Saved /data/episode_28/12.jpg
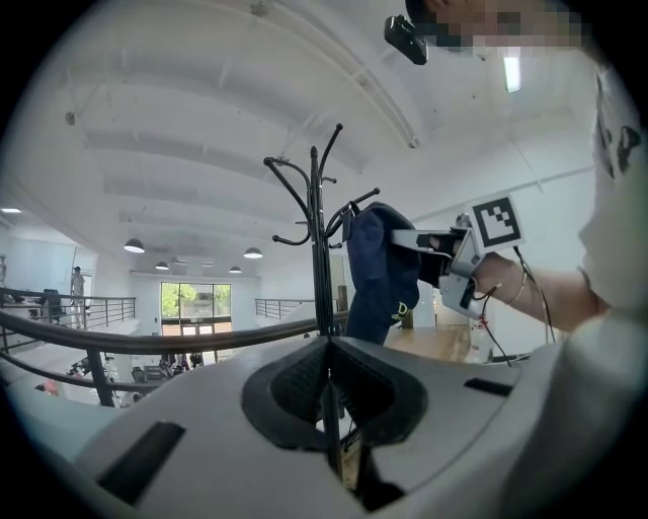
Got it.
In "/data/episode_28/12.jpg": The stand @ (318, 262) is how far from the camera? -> It's about 40 cm away.
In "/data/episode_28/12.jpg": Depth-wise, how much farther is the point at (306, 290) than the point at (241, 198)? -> by 100 cm
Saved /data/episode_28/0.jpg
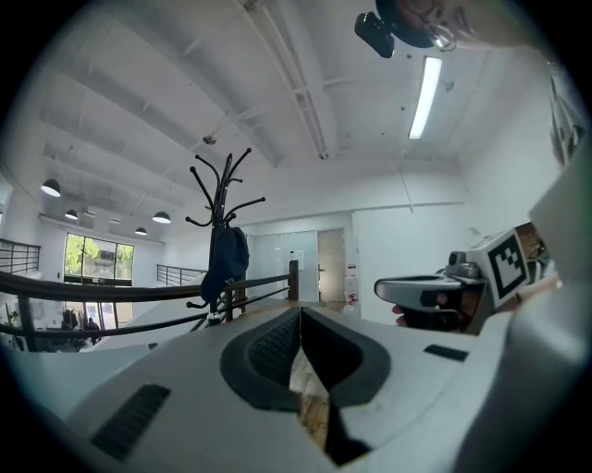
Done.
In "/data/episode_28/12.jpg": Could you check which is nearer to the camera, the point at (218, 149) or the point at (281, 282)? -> The point at (218, 149) is closer.
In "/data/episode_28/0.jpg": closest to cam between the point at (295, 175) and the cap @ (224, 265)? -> The cap @ (224, 265), by the look of it.
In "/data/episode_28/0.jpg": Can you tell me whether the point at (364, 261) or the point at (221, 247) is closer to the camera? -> The point at (221, 247) is closest.
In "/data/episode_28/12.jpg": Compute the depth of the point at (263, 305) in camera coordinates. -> Close to 607 cm.
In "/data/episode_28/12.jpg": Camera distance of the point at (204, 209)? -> The point at (204, 209) sits about 346 cm away.
